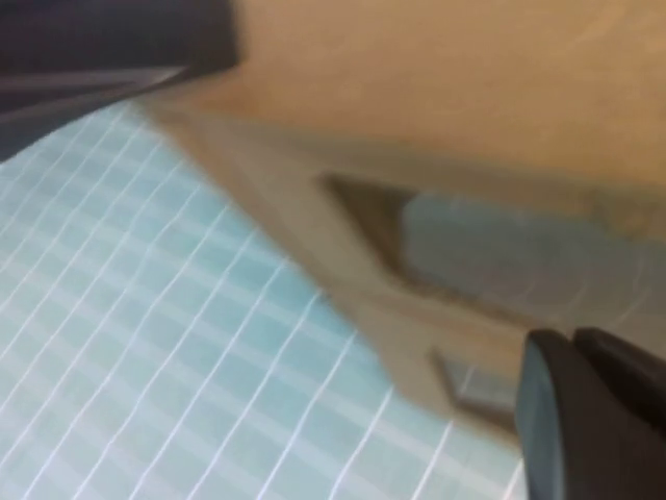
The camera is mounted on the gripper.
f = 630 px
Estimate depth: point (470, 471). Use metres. About 0.388 metres
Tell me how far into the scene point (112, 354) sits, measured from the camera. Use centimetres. About 56.8 centimetres
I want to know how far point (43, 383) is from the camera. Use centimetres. About 58.6 centimetres
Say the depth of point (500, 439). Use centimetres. About 38.9 centimetres
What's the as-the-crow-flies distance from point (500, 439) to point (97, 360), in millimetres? About 364 millimetres
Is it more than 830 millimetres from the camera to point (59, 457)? No
